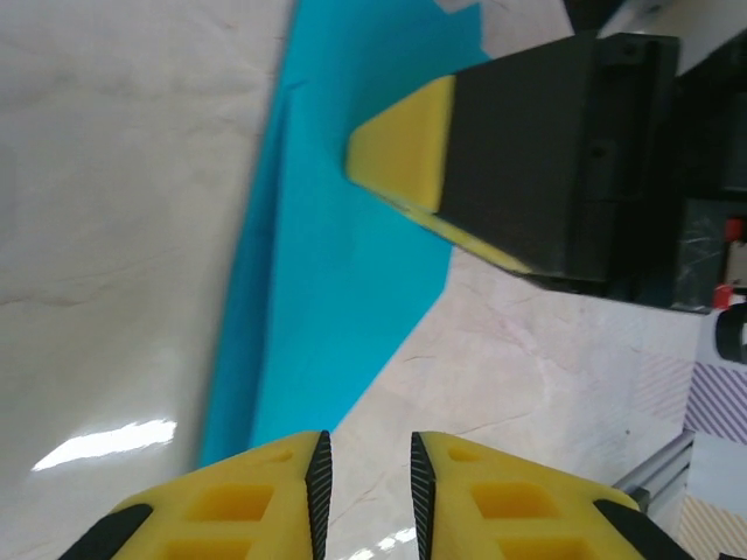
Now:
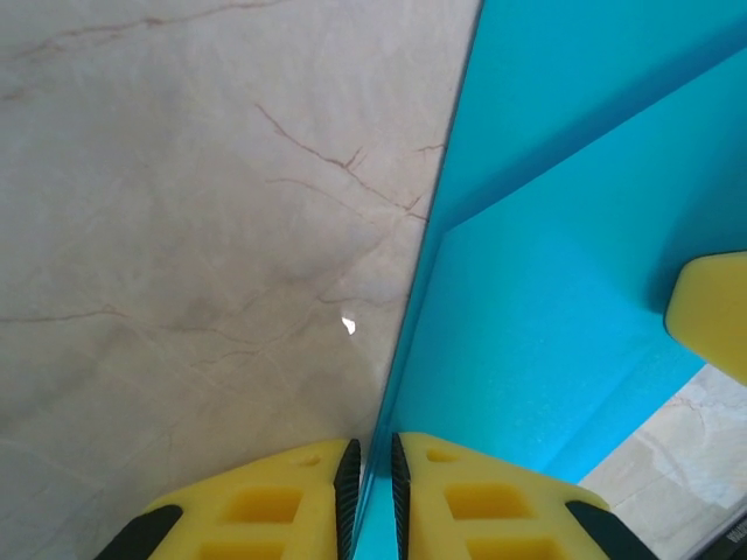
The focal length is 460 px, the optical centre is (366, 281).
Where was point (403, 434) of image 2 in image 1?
on the gripper
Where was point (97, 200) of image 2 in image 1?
out of view
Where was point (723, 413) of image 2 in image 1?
[557, 372]
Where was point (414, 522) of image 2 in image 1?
on the gripper
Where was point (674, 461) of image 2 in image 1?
[521, 405]
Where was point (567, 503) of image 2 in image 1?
on the gripper
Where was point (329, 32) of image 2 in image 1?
out of view
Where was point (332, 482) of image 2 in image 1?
on the gripper
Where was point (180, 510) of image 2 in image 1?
on the gripper
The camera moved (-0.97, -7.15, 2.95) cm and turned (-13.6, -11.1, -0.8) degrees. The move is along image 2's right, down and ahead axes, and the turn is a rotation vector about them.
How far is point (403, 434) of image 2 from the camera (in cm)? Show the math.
In image 1: it moves with the camera, so can't triangulate
Depth by eye ≈ 8.6 cm
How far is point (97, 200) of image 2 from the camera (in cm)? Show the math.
In image 1: out of view, so can't triangulate
Depth by eye ≈ 5.5 cm
